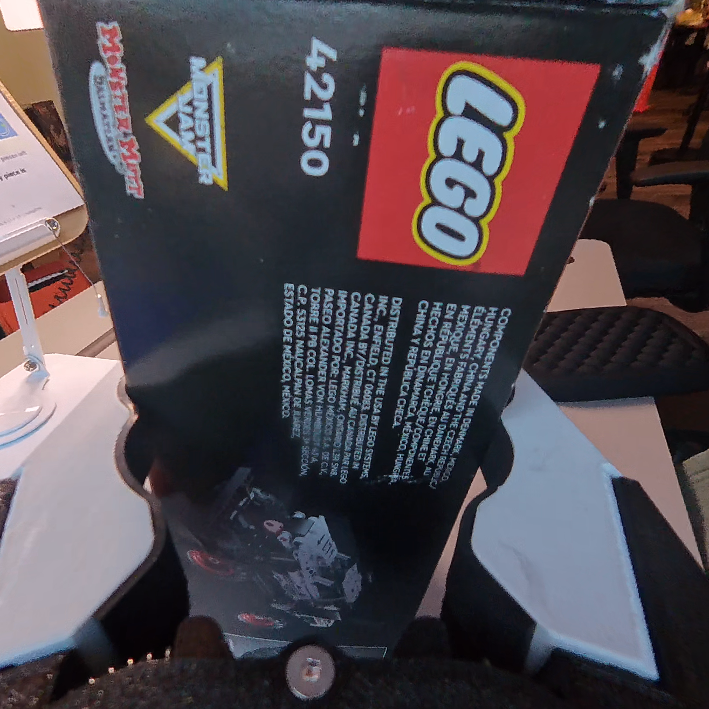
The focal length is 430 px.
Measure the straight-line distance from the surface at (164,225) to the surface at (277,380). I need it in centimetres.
They're about 4 centimetres apart.
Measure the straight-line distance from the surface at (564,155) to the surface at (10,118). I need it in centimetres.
They're about 51 centimetres apart.
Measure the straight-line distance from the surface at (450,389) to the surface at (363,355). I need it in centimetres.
They're about 2 centimetres apart.
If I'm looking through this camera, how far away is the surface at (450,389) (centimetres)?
9 centimetres.
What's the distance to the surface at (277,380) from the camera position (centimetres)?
That's 9 centimetres.
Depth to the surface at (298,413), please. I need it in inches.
The camera is 4 inches from the surface at (298,413).
